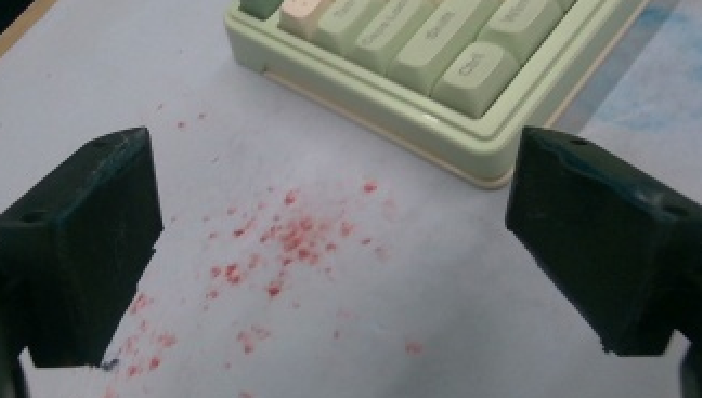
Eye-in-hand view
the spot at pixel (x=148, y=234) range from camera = 9.5 cm
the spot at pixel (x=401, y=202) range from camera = 16.6 cm
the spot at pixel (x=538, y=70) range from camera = 14.6 cm
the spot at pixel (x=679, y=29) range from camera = 16.0 cm
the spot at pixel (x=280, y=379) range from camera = 15.0 cm
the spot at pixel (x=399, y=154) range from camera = 17.5 cm
